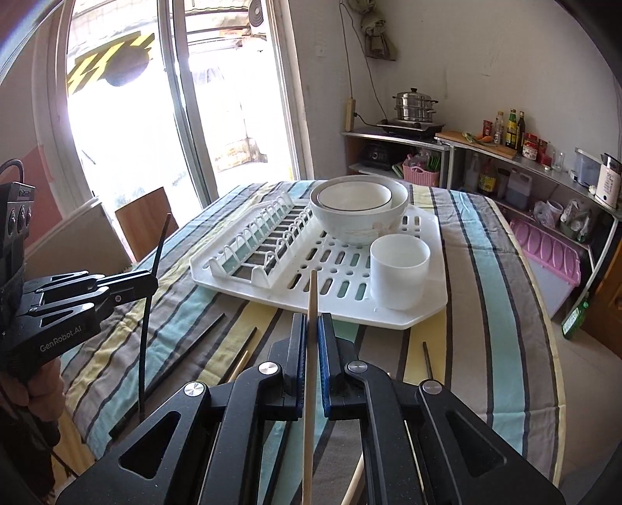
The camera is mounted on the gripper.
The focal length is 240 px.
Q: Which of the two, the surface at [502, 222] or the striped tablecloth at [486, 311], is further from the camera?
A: the surface at [502, 222]
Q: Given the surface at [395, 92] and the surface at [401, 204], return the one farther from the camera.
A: the surface at [395, 92]
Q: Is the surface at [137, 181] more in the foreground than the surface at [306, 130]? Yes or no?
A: yes
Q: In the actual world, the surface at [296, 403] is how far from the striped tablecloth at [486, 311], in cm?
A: 29.1 centimeters
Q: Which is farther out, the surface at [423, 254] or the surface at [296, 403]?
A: the surface at [423, 254]
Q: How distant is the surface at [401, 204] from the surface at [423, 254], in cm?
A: 9.5 centimeters
